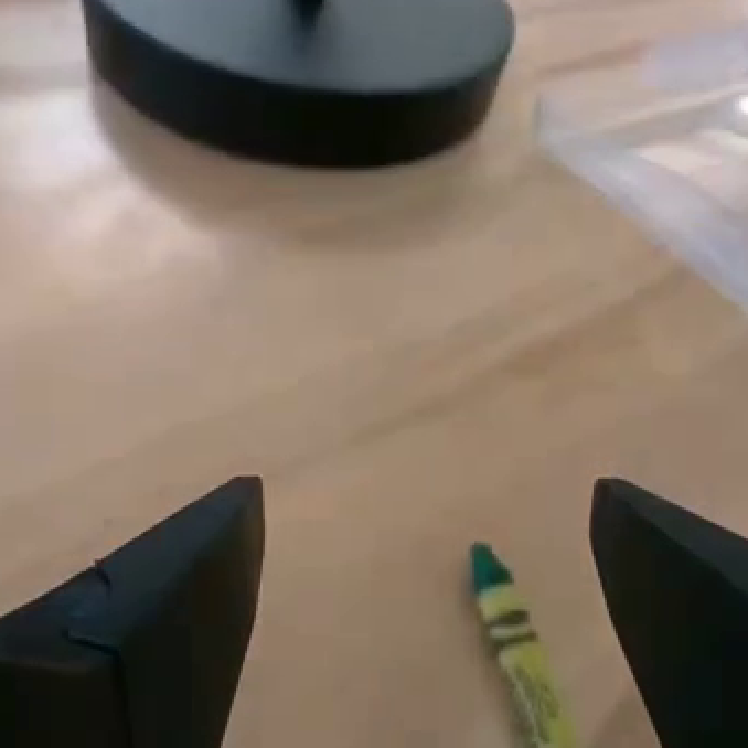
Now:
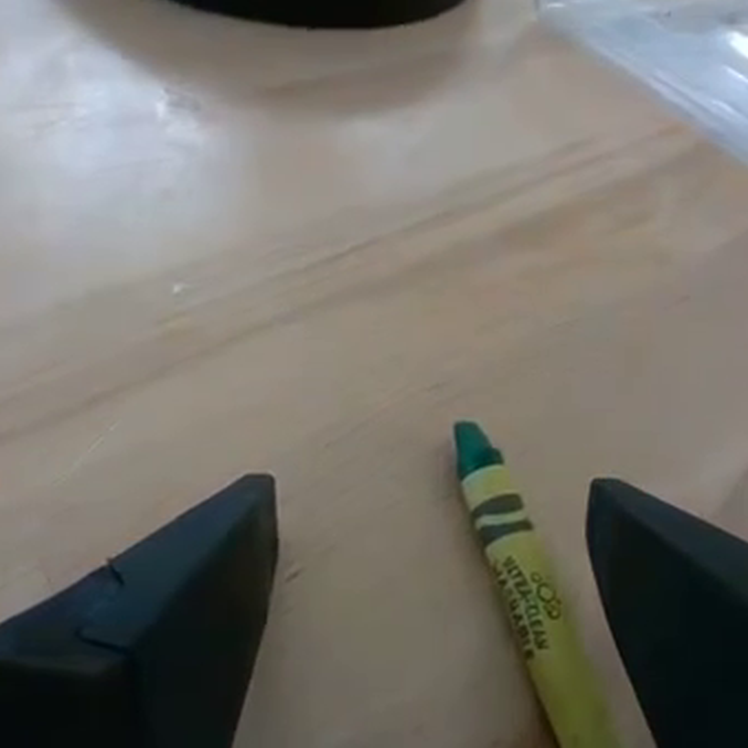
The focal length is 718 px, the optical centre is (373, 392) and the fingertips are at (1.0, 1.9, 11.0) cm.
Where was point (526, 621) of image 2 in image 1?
[532, 719]
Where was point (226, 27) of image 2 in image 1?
[262, 172]
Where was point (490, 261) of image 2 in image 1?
[499, 390]
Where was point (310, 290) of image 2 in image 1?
[342, 427]
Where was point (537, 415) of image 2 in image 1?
[534, 538]
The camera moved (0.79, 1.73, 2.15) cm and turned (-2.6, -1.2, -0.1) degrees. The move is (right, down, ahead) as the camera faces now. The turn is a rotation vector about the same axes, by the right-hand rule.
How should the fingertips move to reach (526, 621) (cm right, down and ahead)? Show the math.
In image 1: (532, 719)
Lens distortion: small
Corrected for the turn = (532, 719) rotated by (2.6, 1.2, 0.1) degrees = (544, 682)
Disparity in y = 682 - 621 = 61 px
Pixels from centre = 682 - 392 = 290 px
Depth = (focal length · move down - pixels from centre · move ahead) / disparity = (718 · 1.73 - 290 · 2.15) / 61 = (1242.14 - 623.5) / 61 = 618.64 / 61 = 10.1 cm
Right of the camera = (x - centre x) · depth / focal length = (526 - 373) · 10.1 / 718 = 2.2 cm
Down from the camera = (y - centre y) · depth / focal length = (621 - 392) · 10.1 / 718 = 3.2 cm
From the fingertips = (right, down, depth) - fingertips = (2.2, 3.2, 10.1) - (1.0, 1.9, 11.0) = (1.2, 1.3, -0.9) cm
Between the fingers? yes
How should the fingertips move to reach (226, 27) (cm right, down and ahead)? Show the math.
In image 1: (262, 172)
Lens distortion: small
Corrected for the turn = (262, 172) rotated by (2.6, 1.2, 0.1) degrees = (276, 136)
Disparity in y = 136 - 27 = 109 px
Pixels from centre = 136 - 392 = -256 px
Depth = (focal length · move down - pixels from centre · move ahead) / disparity = (718 · 1.73 - (-256) · 2.15) / 109 = (1242.14 - (-550.4)) / 109 = 1792.54 / 109 = 16.4 cm
Right of the camera = (x - centre x) · depth / focal length = (226 - 373) · 16.4 / 718 = -3.4 cm
Down from the camera = (y - centre y) · depth / focal length = (27 - 392) · 16.4 / 718 = -8.3 cm
From the fingertips = (right, down, depth) - fingertips = (-3.4, -8.3, 16.4) - (1.0, 1.9, 11.0) = (-4.4, -10.2, 5.4) cm
Between the fingers? no
